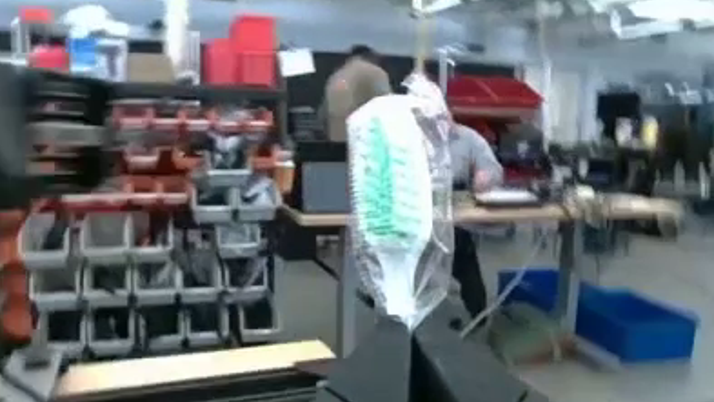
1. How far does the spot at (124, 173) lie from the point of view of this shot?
2.02 m.
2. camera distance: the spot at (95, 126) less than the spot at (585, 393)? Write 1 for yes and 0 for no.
1
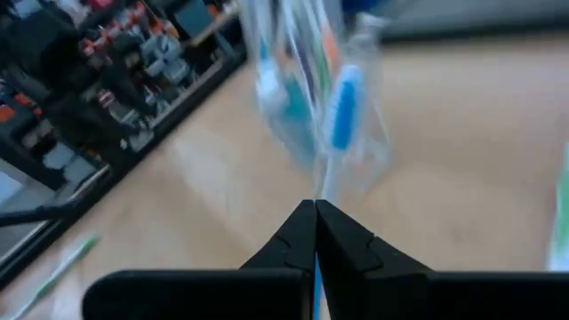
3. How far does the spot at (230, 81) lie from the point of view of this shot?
0.64 m.
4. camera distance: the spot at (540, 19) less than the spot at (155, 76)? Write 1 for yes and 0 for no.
1
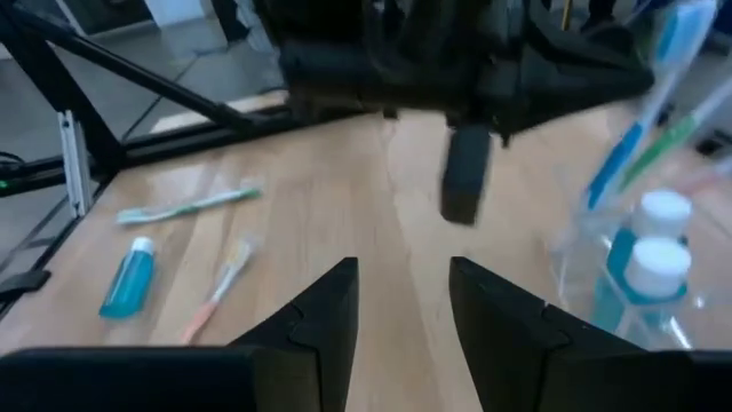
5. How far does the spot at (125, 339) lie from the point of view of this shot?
0.33 m.
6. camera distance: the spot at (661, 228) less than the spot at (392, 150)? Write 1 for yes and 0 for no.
1
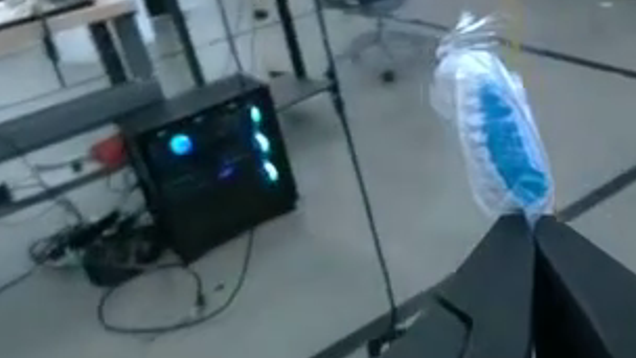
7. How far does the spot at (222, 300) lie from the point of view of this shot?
2.13 m.
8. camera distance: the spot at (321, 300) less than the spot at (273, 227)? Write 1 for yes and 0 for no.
1
